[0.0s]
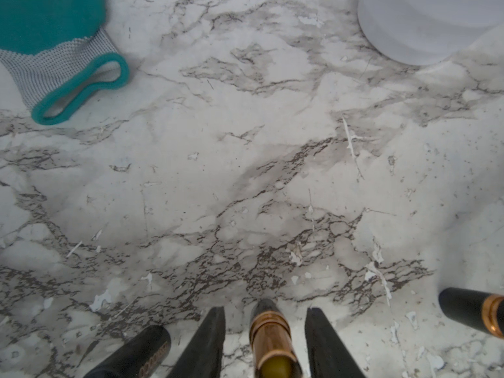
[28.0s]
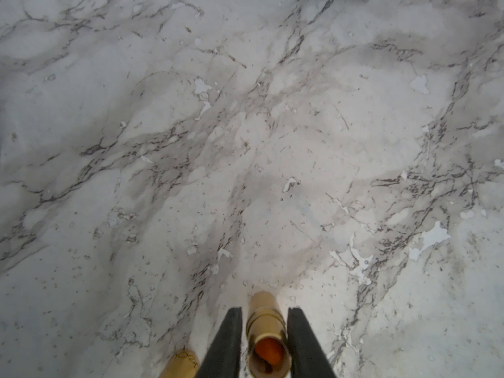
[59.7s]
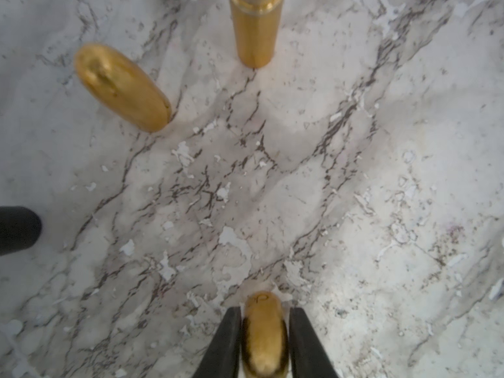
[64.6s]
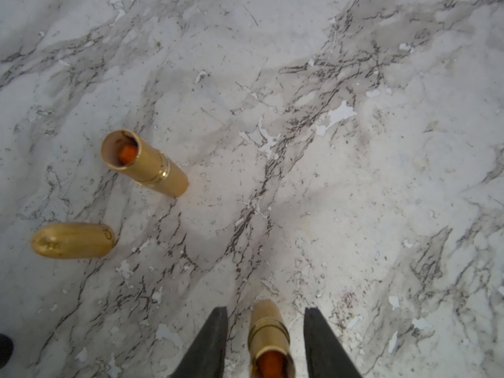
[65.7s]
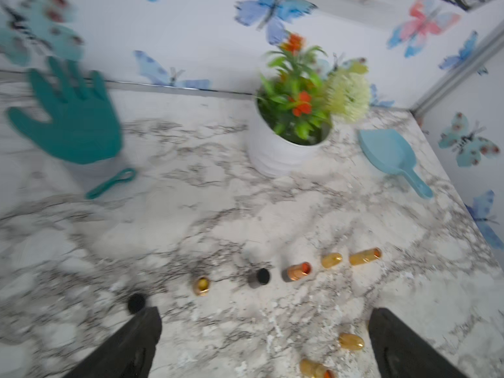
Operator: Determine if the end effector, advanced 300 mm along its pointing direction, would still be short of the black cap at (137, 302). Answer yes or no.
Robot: no
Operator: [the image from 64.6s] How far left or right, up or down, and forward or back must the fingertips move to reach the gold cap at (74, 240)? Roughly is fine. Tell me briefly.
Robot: 95 mm left, 19 mm up and 25 mm forward to reach the gold cap at (74, 240).
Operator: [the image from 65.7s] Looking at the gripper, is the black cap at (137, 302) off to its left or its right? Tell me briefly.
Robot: The black cap at (137, 302)? left.
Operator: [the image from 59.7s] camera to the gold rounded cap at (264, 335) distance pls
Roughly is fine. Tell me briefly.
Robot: Depth: 80 mm.
